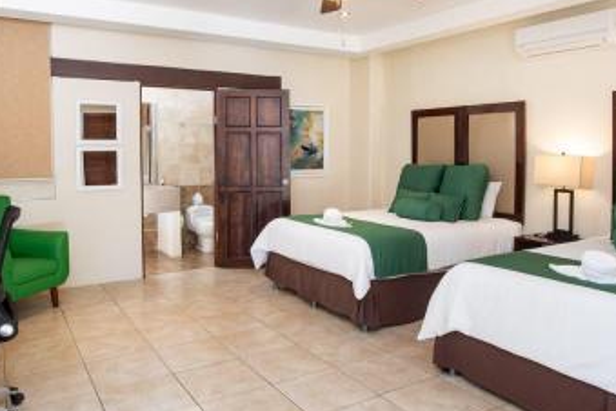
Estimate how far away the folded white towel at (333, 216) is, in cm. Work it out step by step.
Opposite edges: (313, 220), (349, 224)
Physical span ≈ 33.0 cm
Span in pixels = √((349 − 313)² + (224 − 220)²) = 36 px
Focal length ≈ 510 px
Depth = focal length × physical span / span in pixels = 510 × 33.0 / 36 = 467.5 cm
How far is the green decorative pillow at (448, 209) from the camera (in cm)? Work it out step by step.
Opposite edges: (431, 198), (465, 198)
Physical span ≈ 32.1 cm
Span in pixels = 465 − 431 = 34 px
Depth = focal length × physical span / span in pixels = 510 × 32.1 / 34 = 481.5 cm
